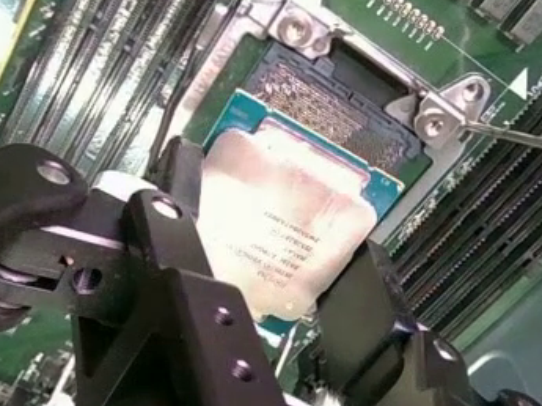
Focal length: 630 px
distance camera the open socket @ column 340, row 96 17.6 cm.
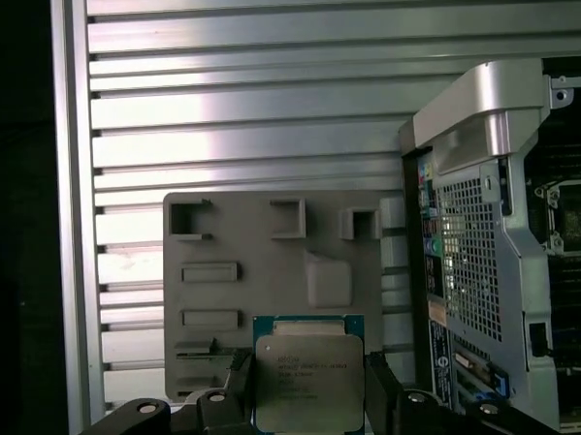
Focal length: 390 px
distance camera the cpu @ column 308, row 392 15.0 cm.
